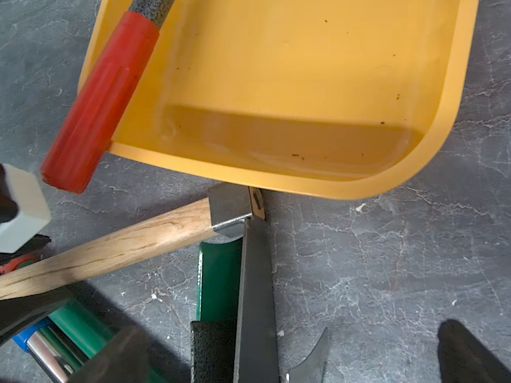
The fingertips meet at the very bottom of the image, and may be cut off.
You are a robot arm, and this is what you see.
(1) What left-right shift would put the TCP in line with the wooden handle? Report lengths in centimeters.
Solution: 7.8 centimeters to the left.
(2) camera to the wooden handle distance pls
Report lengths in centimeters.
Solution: 23.3 centimeters.
